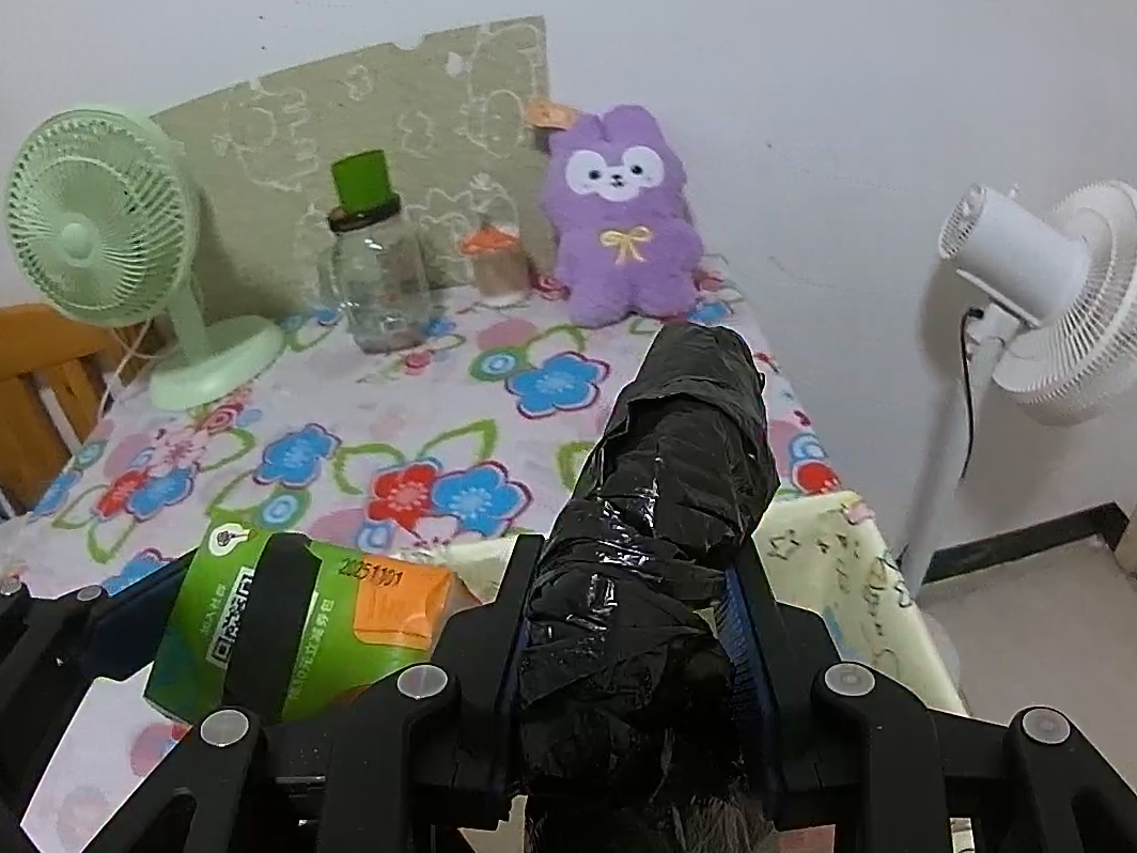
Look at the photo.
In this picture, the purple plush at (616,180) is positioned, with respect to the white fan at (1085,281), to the left.
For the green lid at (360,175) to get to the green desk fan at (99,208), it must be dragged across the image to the left.
